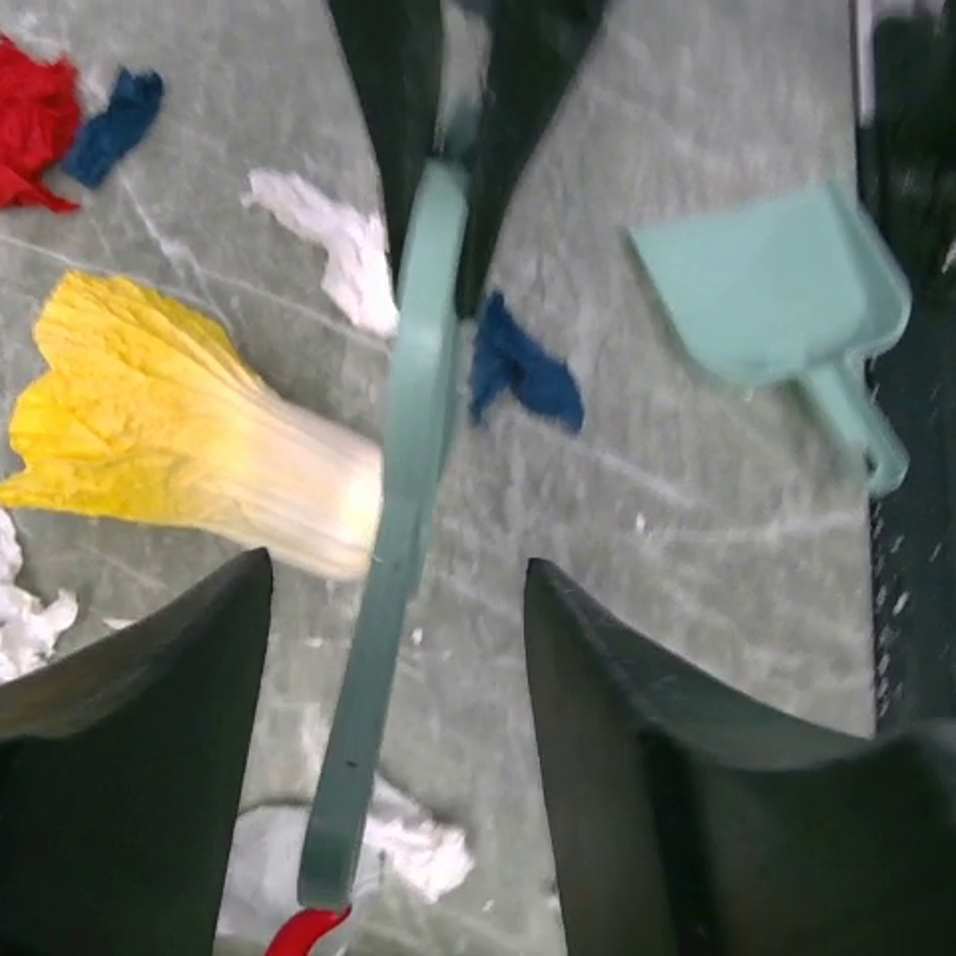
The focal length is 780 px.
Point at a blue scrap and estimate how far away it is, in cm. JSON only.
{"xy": [116, 130], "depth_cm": 49.1}
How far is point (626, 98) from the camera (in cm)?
51.6
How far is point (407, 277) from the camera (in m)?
0.166
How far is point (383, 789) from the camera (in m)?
0.407
